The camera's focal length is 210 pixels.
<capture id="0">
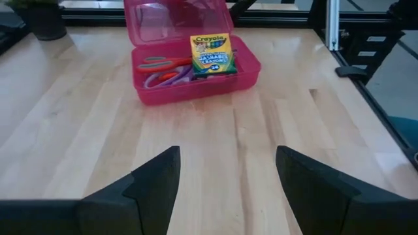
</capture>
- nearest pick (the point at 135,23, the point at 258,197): point at 258,197
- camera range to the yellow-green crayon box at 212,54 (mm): 365
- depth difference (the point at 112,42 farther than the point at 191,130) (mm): 177
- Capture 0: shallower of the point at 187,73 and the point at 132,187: point at 132,187
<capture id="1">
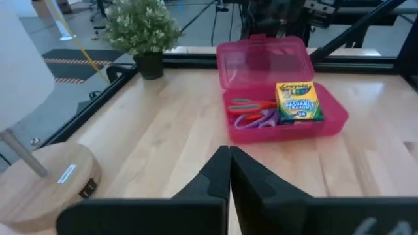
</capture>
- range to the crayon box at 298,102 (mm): 390
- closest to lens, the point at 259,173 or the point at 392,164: point at 259,173
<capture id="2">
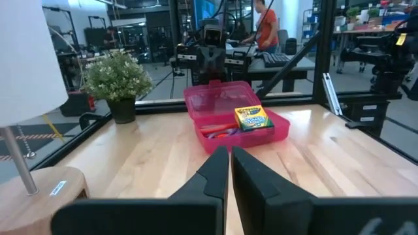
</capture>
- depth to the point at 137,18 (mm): 4388
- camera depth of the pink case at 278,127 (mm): 480
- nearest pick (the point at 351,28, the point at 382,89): point at 382,89
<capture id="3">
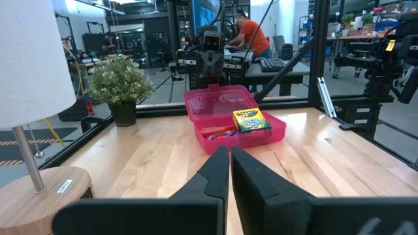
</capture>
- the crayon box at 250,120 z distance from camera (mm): 531
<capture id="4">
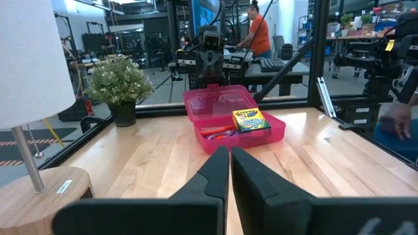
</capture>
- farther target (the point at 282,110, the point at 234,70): point at 282,110
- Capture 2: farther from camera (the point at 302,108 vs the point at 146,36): point at 146,36
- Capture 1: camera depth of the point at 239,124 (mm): 402
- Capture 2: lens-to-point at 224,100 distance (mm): 645
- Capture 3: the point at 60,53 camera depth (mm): 279
